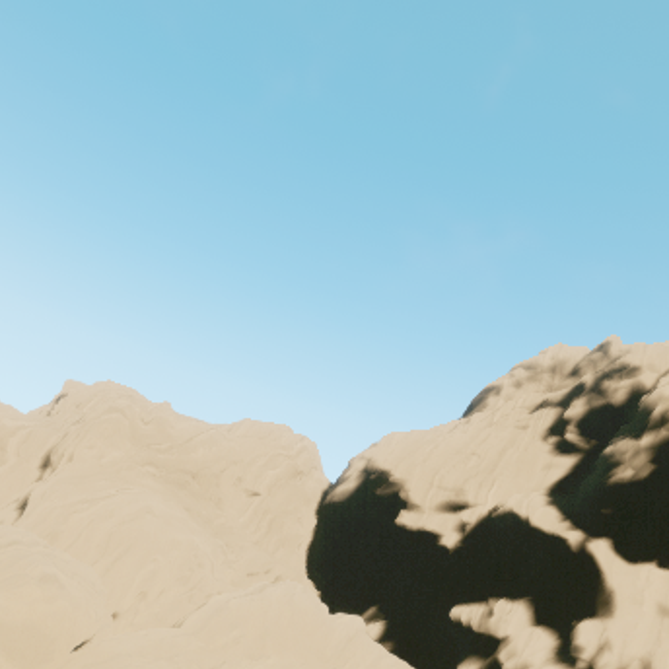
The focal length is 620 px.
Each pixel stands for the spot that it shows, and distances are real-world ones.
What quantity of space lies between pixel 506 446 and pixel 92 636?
30385 millimetres

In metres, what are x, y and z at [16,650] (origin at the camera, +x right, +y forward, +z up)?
(-11.87, 23.00, -11.76)

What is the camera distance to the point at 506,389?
5675cm

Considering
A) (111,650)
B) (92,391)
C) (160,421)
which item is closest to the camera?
(111,650)

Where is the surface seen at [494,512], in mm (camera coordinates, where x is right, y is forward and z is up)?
(9806, 39636, -11058)

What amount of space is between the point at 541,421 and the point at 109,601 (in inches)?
1268

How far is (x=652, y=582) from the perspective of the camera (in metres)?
30.9

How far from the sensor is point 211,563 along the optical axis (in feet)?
128

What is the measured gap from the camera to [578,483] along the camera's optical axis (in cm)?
4010

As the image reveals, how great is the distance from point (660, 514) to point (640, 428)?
4.90 metres

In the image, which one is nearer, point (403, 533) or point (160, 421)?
point (403, 533)

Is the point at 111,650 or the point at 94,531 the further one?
the point at 94,531

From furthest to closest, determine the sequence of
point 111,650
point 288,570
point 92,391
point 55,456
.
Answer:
point 92,391, point 288,570, point 55,456, point 111,650

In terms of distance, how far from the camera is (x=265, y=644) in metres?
31.8

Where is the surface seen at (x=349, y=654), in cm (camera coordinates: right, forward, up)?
(66, 3410, -1715)

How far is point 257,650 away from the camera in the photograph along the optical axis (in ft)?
103

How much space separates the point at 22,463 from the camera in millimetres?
41961

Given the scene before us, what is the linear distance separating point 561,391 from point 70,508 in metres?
35.8

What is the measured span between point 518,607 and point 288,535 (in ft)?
60.1

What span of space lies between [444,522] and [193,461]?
61.8ft

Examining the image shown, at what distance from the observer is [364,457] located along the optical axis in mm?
50686

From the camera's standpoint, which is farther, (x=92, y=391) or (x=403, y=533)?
(x=92, y=391)

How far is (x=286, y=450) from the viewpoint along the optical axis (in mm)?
54258
